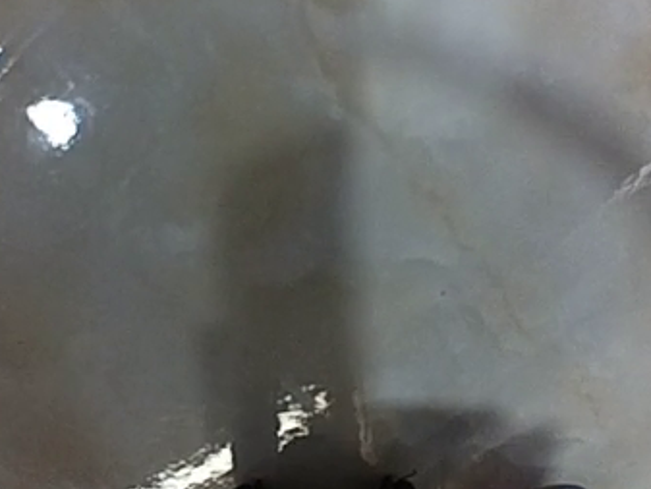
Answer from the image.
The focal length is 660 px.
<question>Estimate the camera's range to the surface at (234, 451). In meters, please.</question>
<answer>0.093 m</answer>
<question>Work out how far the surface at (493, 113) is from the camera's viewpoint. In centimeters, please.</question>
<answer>6.9 cm</answer>
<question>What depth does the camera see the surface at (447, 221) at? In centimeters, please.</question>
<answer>7.6 cm</answer>
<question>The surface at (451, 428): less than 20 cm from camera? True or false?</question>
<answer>true</answer>
